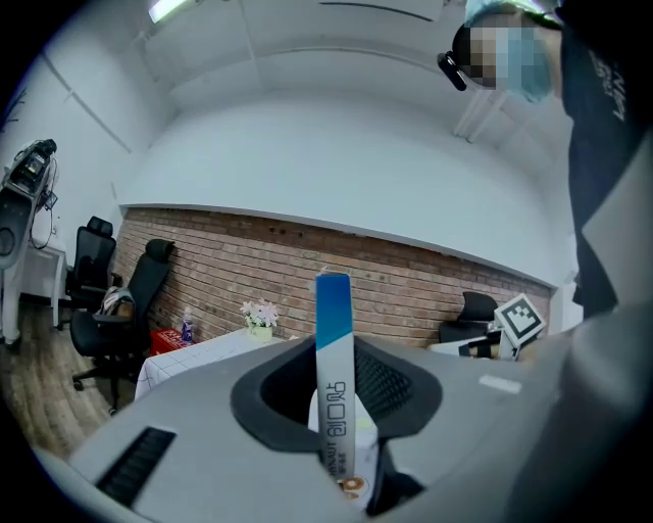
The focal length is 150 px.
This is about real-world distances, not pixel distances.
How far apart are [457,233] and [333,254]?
2.674 feet

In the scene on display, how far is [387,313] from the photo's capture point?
33.48 inches

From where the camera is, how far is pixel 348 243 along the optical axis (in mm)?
942

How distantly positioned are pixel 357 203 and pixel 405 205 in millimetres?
297

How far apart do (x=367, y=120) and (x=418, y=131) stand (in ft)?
1.516

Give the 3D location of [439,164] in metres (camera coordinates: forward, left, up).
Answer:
(0.925, -0.840, 0.742)

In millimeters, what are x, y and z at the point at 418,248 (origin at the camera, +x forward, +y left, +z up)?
(939, -590, 84)

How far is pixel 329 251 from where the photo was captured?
3.051ft

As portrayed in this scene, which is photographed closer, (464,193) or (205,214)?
(464,193)

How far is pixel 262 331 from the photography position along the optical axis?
2.264 ft

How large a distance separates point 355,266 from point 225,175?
3.642 ft

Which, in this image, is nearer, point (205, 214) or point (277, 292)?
point (277, 292)

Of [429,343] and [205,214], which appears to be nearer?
[429,343]

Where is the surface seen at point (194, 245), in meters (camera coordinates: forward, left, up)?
(0.939, 1.017, 0.118)

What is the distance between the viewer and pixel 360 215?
2.718ft

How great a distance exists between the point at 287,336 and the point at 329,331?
0.854 metres

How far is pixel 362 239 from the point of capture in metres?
0.948

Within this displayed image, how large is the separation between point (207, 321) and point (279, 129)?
1.542 metres

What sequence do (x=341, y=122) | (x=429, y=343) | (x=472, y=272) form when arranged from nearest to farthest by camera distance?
(x=429, y=343) → (x=472, y=272) → (x=341, y=122)

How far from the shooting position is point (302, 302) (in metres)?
0.861

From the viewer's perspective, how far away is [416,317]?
33.17 inches

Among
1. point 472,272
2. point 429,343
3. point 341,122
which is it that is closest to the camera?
point 429,343

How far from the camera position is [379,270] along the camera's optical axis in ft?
2.977
